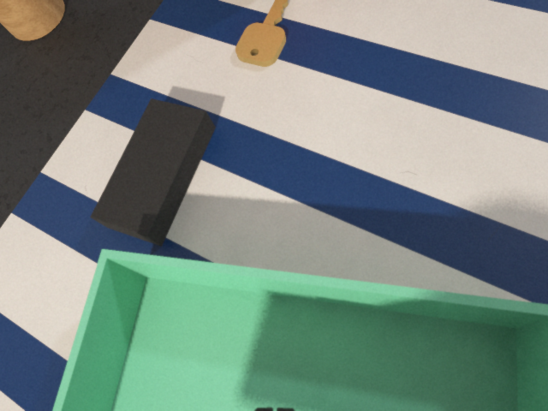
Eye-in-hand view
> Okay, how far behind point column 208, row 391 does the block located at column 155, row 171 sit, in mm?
The gap is 24 millimetres.
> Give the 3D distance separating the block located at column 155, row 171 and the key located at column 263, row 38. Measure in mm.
It comes to 80 millimetres.
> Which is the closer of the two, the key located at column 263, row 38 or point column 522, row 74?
Point column 522, row 74, by the look of it.
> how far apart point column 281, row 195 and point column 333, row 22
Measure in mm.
Best guess: 87 millimetres.
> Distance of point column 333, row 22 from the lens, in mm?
About 202 millimetres from the camera.
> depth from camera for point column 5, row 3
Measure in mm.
Looks like 217 millimetres.
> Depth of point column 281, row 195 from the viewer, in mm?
I'd estimate 175 millimetres.
